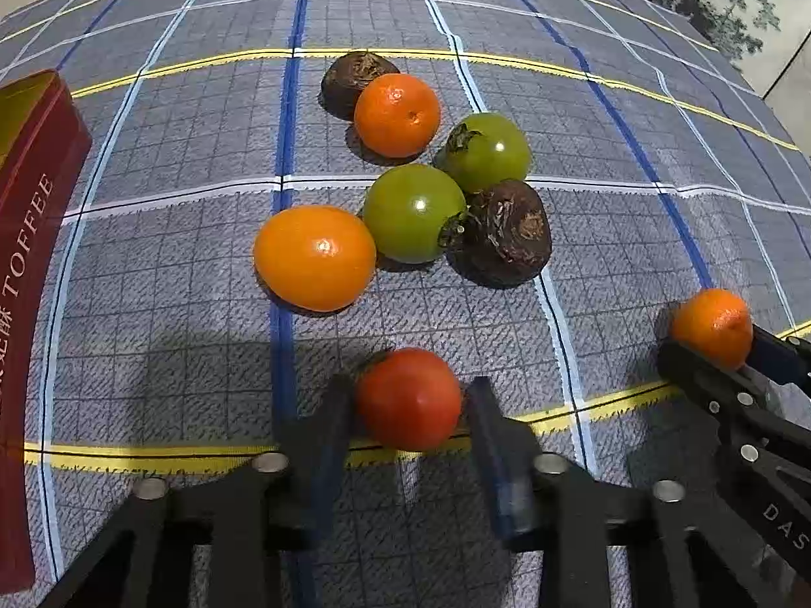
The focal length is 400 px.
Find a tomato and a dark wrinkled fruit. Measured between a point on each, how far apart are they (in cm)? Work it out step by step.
Tomato: pixel (408, 398), depth ≈ 10.3 cm
Dark wrinkled fruit: pixel (353, 70), depth ≈ 17.1 cm
Gap in the image plane ≈ 13.4 cm
Depth gap = 17.1 - 10.3 = 6.8 cm
Distance = sqrt(gap in the image plane^2 + depth gap^2) = sqrt(13.4^2 + 6.8^2) = 15.0 cm
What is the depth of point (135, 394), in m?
0.11
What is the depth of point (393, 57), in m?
0.22
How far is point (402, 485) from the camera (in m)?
0.12
